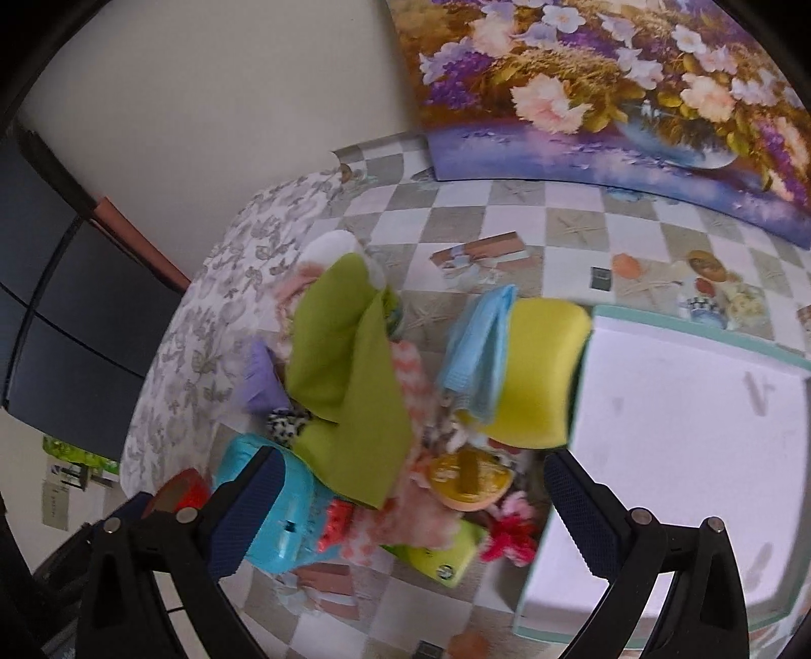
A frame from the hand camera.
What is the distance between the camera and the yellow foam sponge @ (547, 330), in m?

About 0.180 meters.

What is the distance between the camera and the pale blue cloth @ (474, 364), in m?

About 0.177 meters.

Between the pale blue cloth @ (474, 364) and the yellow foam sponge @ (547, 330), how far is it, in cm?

About 5.3 centimeters.

